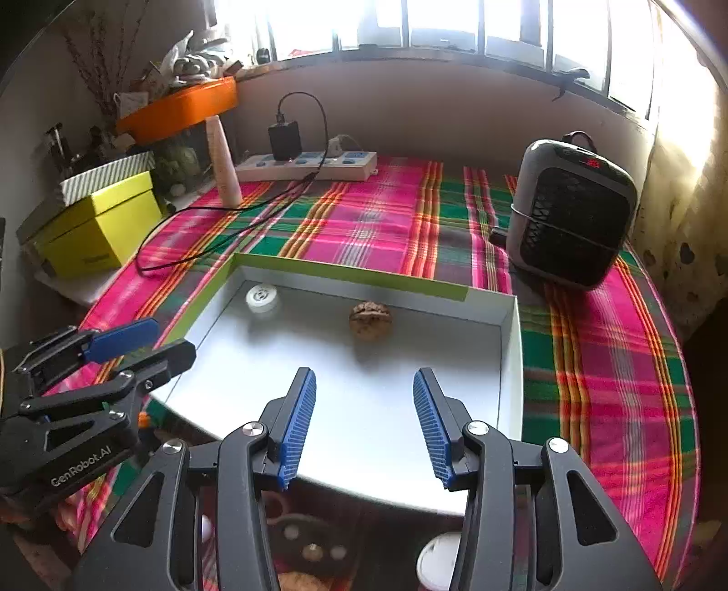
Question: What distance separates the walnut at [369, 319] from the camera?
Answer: 19.2 centimetres

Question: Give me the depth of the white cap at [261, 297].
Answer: 21.7 centimetres

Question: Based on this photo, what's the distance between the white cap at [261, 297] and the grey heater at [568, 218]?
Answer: 26.6 centimetres

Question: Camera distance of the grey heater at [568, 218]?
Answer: 18.0 centimetres

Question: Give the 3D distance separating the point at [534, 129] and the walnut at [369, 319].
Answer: 50.1 centimetres

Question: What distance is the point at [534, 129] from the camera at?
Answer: 37.5 centimetres

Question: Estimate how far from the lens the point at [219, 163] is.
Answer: 32.2 centimetres

